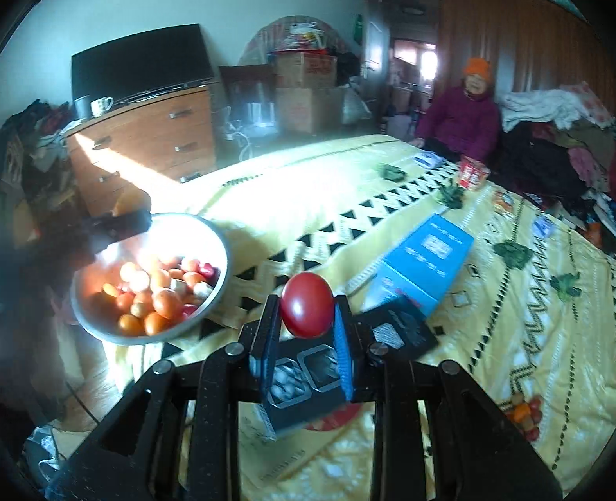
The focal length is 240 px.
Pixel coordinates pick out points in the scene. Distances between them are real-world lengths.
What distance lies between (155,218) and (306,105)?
136.1 cm

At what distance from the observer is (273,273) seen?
40.9cm

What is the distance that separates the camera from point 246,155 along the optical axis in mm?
1289

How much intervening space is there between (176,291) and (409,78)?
5.01 meters

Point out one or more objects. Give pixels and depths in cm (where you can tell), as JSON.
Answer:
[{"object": "red fruit", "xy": [307, 303], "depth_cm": 10.7}, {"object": "blue box", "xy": [424, 259], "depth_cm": 26.0}, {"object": "black box", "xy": [387, 339]}]

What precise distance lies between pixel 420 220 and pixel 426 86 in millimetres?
4381

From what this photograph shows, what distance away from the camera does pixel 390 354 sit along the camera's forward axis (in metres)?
0.07

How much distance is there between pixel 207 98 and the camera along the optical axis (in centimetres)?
95.5

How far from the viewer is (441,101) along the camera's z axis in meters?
1.15

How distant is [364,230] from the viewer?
0.52m

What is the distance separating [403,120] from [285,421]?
4719 millimetres

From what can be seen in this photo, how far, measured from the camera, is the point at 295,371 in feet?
0.55

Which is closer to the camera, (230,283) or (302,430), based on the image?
(302,430)

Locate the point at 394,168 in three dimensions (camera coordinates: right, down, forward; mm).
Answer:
(292, -273, 740)

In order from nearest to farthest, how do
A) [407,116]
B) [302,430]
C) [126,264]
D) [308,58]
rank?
[302,430], [126,264], [308,58], [407,116]

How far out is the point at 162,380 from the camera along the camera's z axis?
0.06 metres

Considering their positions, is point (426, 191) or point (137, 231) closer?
point (137, 231)

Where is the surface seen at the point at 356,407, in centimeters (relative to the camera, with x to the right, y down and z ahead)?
(5.6, 18.1, 23.0)
